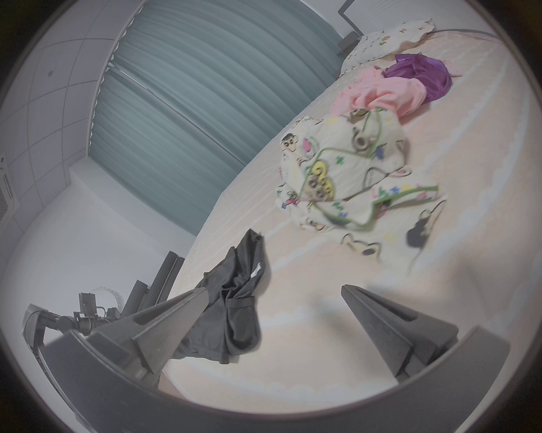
Distance of the spot at pixel column 297, row 209 from the lens? No need to be exact. -> about 0.20 metres
Does the spot at pixel column 249, row 84 lie beyond 0.5 metres of the camera? Answer yes or no. -> yes
If I'm looking through this camera, how far away is the spot at pixel column 358, row 158? No need to be exact. -> about 0.11 metres
